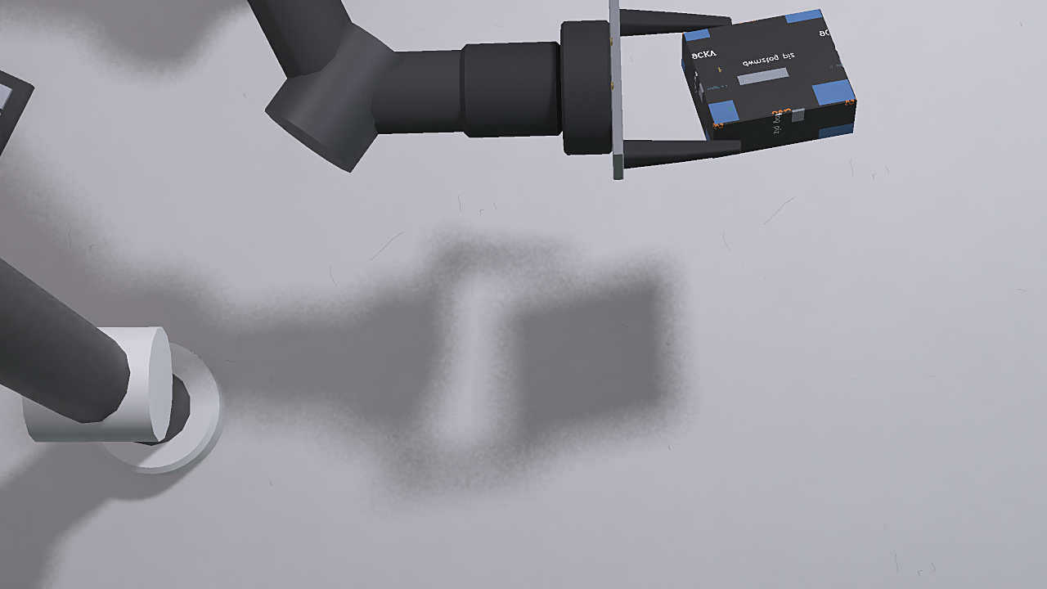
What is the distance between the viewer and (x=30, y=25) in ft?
4.71

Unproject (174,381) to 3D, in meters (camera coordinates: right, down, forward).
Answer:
(-0.233, 0.058, 1.324)

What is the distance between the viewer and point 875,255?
4.575 ft

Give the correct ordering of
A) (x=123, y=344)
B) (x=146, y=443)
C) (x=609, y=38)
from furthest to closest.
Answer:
(x=146, y=443), (x=123, y=344), (x=609, y=38)

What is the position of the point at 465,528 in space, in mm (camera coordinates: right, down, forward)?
(-41, 162, 1375)

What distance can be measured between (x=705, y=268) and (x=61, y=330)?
52.5cm

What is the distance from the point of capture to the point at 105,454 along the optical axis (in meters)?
1.36

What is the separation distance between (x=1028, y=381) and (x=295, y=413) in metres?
0.51

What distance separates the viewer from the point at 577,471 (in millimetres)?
1379

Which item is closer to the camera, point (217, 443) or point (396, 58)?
point (396, 58)

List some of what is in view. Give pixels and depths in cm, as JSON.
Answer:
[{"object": "box", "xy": [769, 82], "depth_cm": 111.6}]

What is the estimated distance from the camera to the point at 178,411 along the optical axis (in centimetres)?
132.2

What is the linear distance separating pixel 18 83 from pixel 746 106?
1.895ft

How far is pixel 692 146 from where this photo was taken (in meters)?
1.10

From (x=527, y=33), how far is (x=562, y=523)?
351 millimetres

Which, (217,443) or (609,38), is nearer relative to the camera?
(609,38)

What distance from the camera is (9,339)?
95.0 centimetres

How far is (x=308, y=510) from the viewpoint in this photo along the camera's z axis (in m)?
1.38
